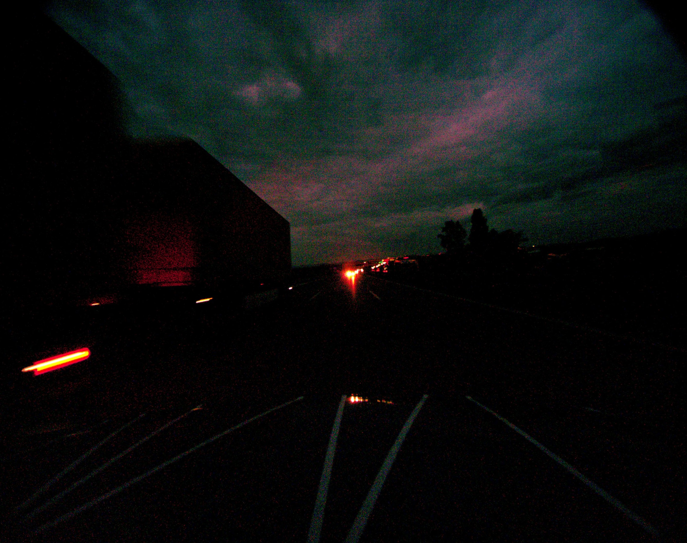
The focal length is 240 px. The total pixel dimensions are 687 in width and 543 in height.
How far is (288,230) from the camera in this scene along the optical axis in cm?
1154

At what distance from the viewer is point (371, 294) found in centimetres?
1661

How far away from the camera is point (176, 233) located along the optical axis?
176 inches

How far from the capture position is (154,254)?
14.8ft

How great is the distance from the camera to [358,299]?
46.3 ft

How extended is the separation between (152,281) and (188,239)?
1.04 metres

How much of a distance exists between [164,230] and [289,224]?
7.24 m

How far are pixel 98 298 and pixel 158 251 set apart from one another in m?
2.17

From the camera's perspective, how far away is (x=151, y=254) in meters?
4.49

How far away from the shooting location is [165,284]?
14.6ft

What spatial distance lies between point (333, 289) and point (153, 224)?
17.2 metres

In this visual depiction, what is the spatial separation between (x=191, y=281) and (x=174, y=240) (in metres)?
0.84

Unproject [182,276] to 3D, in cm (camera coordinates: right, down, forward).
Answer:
(-302, 4, 448)

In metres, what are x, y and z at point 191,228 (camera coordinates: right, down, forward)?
(-2.80, -0.83, 4.42)

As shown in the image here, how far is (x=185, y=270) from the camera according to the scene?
4468 millimetres

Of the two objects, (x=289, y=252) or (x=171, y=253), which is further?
(x=289, y=252)

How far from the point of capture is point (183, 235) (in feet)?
14.7

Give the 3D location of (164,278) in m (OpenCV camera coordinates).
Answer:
(-3.31, 0.08, 4.44)

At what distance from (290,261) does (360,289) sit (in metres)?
10.4

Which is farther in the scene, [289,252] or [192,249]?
[289,252]
